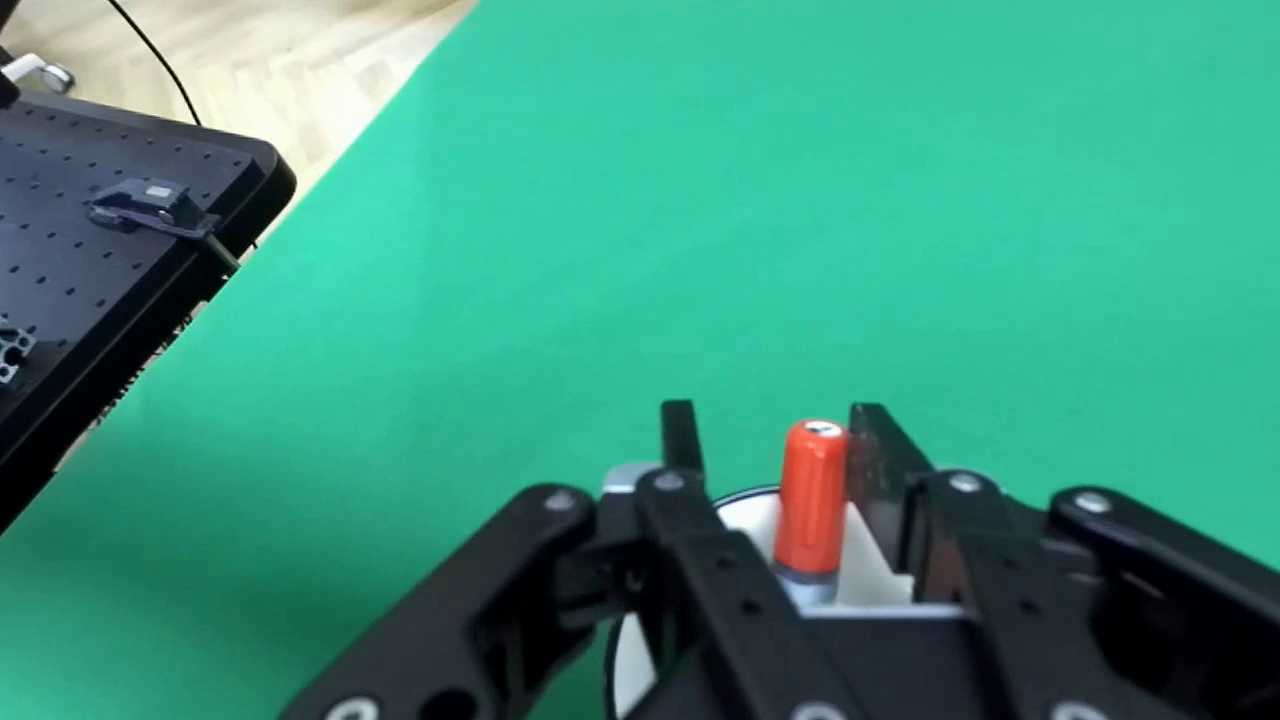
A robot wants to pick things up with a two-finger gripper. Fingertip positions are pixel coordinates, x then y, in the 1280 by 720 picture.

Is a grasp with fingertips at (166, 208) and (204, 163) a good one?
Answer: No

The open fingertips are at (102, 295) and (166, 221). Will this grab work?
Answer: No

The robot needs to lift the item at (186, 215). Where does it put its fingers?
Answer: [[128, 250], [185, 181]]

